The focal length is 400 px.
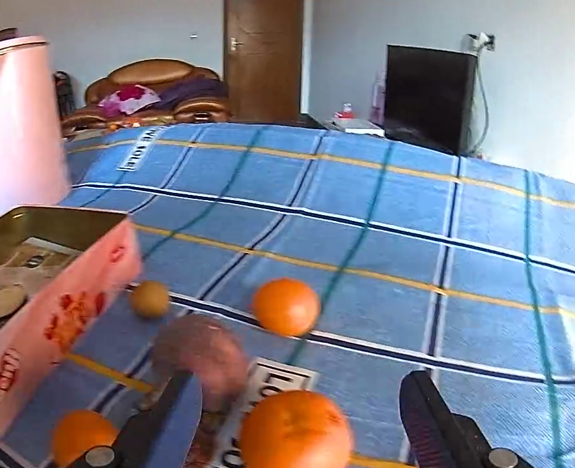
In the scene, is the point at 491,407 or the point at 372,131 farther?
the point at 372,131

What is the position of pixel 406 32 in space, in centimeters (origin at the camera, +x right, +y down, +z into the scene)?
(69.7, -122.5, 211.2)

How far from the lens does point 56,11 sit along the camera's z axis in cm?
330.2

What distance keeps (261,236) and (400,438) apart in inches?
8.75

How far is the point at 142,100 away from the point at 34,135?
3205 millimetres

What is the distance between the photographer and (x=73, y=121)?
3086 mm

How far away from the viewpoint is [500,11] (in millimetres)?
1314

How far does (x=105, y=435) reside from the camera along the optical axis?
0.139 m

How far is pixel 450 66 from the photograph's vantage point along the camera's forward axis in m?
1.470

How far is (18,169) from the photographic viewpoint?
392mm

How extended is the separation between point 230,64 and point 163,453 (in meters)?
4.535

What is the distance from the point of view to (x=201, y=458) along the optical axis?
0.150 metres

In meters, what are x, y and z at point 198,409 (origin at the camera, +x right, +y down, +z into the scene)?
(-0.025, 0.048, 0.102)

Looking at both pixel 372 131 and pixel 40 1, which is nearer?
pixel 372 131

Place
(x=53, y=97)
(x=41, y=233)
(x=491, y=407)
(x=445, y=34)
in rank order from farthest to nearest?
(x=445, y=34)
(x=53, y=97)
(x=41, y=233)
(x=491, y=407)

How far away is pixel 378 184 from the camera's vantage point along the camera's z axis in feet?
1.307

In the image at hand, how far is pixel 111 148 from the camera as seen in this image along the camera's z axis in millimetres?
521

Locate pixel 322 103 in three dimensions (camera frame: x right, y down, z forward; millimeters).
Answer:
(347, -1321, 3904)

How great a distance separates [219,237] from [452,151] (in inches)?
57.43

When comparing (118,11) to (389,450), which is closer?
(389,450)

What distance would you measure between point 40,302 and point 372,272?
234 mm

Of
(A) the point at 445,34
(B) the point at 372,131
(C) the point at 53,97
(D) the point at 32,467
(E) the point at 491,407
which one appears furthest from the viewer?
(B) the point at 372,131

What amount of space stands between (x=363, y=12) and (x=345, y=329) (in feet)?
10.032
